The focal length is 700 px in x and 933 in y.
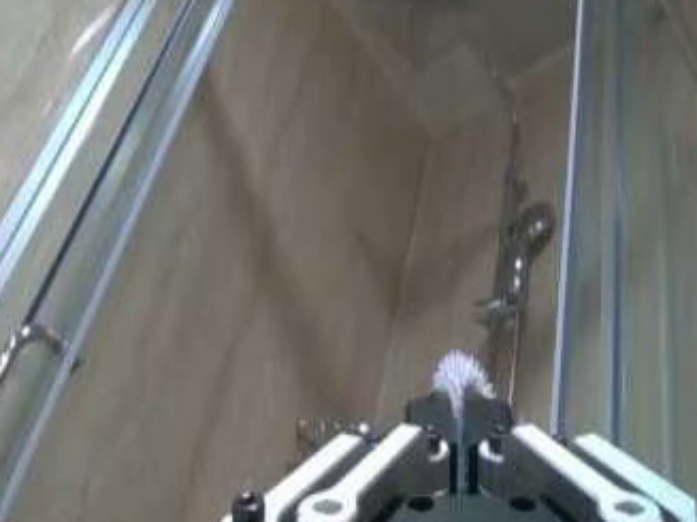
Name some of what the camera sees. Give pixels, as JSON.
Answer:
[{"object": "towel", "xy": [463, 378]}]

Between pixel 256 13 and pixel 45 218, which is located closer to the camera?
pixel 45 218

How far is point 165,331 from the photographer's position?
1400 millimetres

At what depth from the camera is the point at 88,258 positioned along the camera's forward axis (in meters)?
0.84

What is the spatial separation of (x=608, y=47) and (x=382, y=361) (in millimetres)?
918

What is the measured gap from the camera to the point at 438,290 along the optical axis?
5.923 ft

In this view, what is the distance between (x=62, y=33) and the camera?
139.3 centimetres

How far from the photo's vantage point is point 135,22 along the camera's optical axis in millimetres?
1466

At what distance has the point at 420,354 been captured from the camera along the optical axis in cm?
173.4

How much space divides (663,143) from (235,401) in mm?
925

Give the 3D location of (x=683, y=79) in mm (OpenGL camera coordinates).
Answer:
(693, 280, -1362)

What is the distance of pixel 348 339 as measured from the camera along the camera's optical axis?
1.75 metres

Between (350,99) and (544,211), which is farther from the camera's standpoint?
(350,99)

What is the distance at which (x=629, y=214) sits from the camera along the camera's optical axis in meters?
0.96

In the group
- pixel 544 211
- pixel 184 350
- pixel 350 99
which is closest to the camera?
pixel 184 350

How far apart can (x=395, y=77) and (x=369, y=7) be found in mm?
204

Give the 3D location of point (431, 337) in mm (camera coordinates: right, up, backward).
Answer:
(210, -142, -1737)
